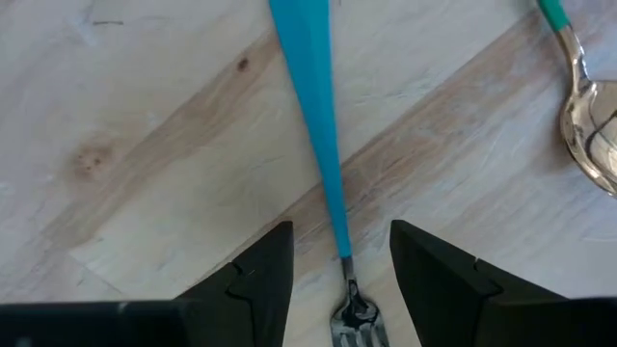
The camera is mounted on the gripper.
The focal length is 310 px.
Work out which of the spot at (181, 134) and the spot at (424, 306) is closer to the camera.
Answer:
the spot at (424, 306)
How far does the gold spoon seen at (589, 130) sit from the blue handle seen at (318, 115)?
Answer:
106 millimeters
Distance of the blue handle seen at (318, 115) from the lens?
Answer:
111 millimeters
